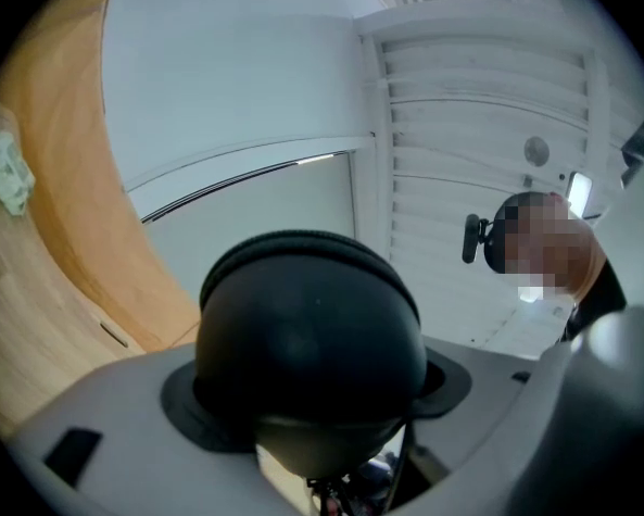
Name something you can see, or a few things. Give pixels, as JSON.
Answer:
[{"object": "case", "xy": [310, 336]}, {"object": "person", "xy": [538, 248]}]

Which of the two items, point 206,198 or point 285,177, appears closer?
point 206,198

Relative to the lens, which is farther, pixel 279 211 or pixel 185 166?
pixel 279 211

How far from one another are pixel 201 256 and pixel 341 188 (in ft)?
4.020

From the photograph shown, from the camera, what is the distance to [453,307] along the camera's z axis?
189.8 centimetres

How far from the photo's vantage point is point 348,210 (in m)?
1.612

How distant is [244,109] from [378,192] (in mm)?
1376

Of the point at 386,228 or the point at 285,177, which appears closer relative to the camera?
the point at 285,177

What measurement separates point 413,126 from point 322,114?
0.978 metres

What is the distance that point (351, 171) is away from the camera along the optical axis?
4.807 ft

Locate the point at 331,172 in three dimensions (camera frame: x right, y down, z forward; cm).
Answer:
(8.0, -69.8, 123.4)

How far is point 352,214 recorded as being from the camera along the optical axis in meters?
1.706

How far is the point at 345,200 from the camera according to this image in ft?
5.006

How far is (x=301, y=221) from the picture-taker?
3.702 feet

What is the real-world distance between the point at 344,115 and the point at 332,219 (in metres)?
0.838

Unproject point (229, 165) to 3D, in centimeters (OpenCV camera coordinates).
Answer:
(-33.9, -33.8, 50.5)

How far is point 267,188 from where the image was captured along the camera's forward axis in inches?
32.97

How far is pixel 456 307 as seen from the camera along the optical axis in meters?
1.857
